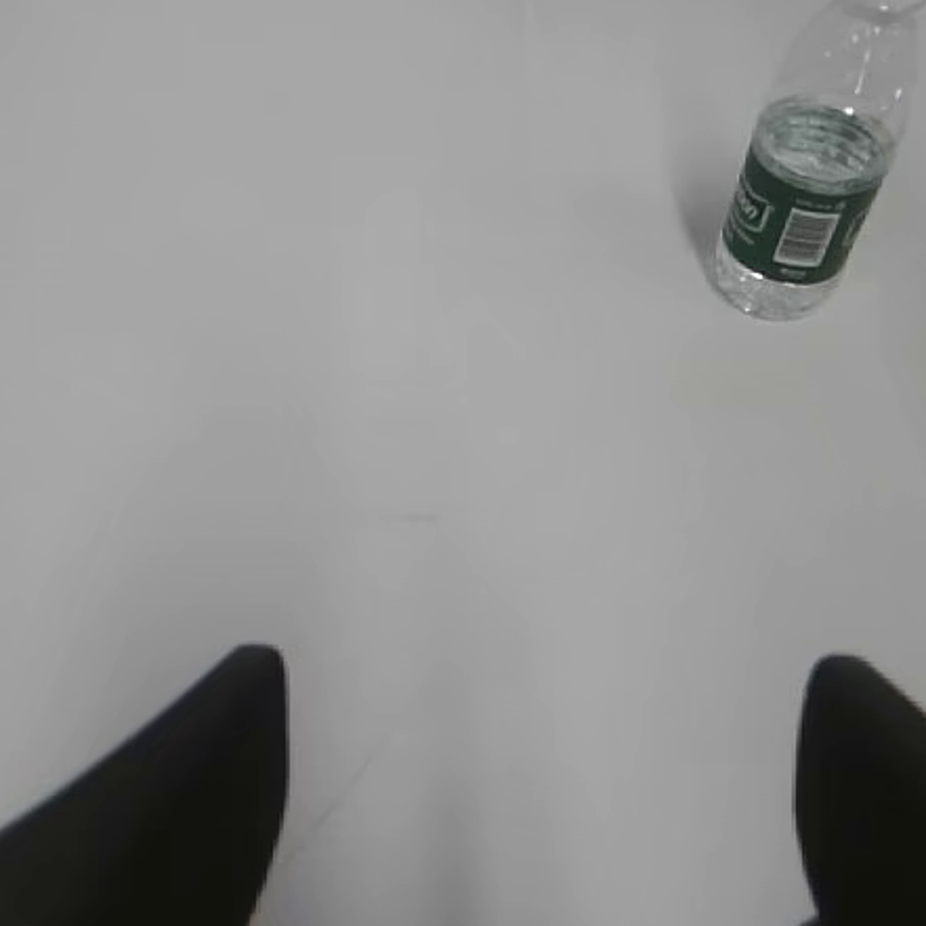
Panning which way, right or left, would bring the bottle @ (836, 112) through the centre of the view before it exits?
Right.
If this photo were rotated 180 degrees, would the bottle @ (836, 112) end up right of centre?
No.
